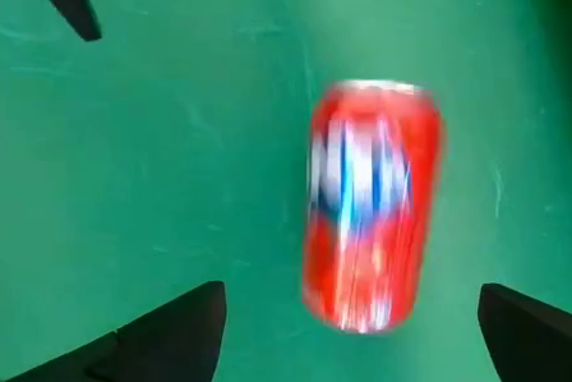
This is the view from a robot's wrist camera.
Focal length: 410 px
[request] I'm trying to aim at the red canned beverage at (369, 201) — tell me the sideways and up/down shift. Answer in cm. Digits only. Count right and down as positive.
[reply] [+1, -1]
[request] Looking down the gripper's axis, how far ahead of the tips is the red canned beverage at (369, 201)? Answer in cm. Digits only.
[reply] 6
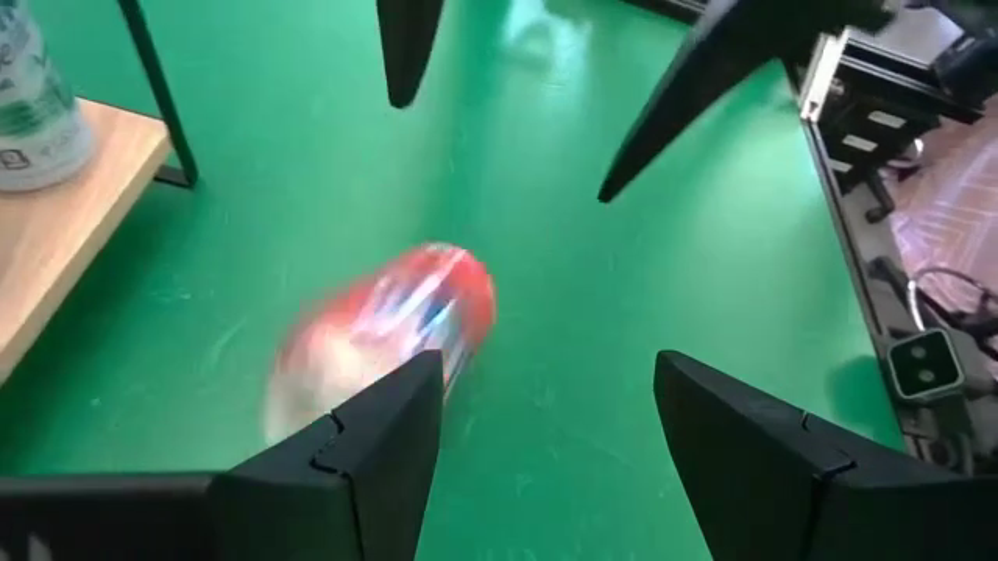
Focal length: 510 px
[request] Looking down the gripper's axis, how far ahead of the tips is the can at (390, 326)? Answer in cm. Digits only.
[reply] 7
